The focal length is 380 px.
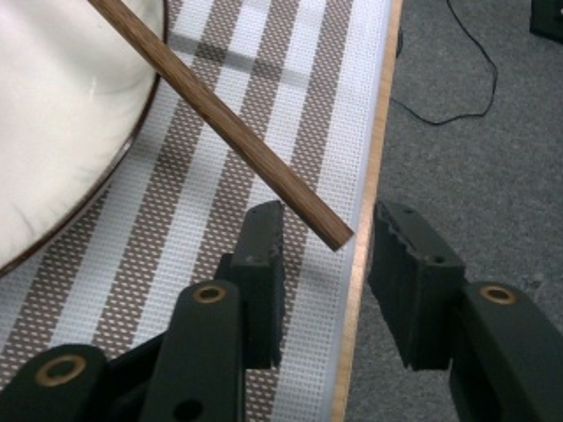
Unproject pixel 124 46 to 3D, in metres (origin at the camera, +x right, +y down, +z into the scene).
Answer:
(-0.053, -0.056, 0.131)

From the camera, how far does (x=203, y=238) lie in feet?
0.419

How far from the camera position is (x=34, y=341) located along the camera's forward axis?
4.46 inches

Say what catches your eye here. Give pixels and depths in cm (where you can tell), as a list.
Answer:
- wooden chopstick (222, 113)
- cream saucer (20, 150): 12.1 cm
- striped placemat (187, 218): 12.9 cm

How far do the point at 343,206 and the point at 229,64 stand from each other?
71 mm

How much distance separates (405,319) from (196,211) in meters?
0.079

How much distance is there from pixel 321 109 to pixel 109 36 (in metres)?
0.079

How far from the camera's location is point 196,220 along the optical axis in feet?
0.424

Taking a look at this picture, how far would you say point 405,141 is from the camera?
0.899 m

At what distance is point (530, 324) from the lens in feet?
0.197

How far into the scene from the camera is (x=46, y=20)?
0.444ft

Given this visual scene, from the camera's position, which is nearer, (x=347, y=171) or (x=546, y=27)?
(x=347, y=171)

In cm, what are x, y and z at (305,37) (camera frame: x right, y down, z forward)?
(1.0, -7.2, 15.8)

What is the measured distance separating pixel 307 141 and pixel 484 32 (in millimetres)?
1141

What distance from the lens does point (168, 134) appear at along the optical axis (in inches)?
5.41

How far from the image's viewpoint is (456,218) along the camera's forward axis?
85.6 cm

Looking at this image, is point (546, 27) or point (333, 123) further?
point (546, 27)
